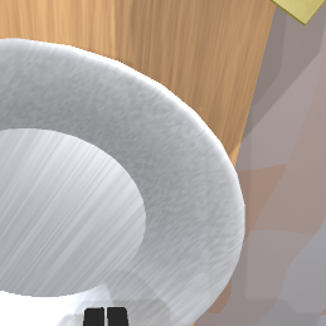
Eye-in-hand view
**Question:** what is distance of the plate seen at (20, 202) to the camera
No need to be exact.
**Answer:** 6 in

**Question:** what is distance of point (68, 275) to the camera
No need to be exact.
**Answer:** 7 in

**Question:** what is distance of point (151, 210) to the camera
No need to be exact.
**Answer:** 6 in

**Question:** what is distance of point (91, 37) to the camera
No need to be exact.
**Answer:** 5 in

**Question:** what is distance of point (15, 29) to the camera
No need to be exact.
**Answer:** 5 in

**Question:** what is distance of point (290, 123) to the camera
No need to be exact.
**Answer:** 6 in

